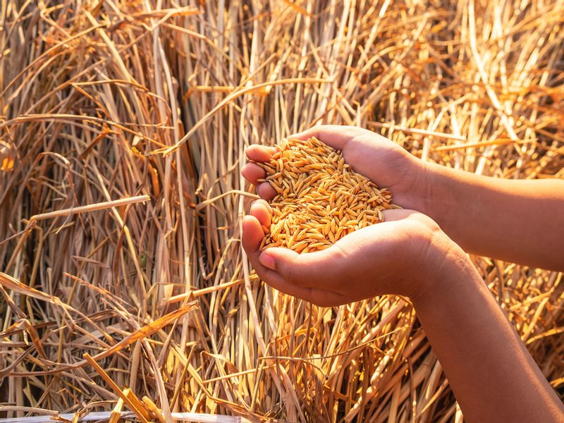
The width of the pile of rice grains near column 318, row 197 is 81 mm.
